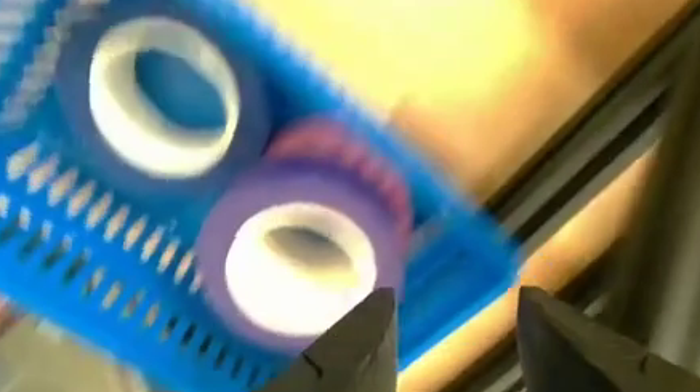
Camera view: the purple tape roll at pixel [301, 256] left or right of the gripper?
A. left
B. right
A.
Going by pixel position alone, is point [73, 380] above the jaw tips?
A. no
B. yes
A.
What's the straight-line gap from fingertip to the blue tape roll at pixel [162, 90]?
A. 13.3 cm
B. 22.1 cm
A.
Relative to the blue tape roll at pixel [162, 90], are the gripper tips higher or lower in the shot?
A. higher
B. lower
B.
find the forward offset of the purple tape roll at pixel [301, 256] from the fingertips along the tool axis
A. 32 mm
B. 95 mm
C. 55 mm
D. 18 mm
C.
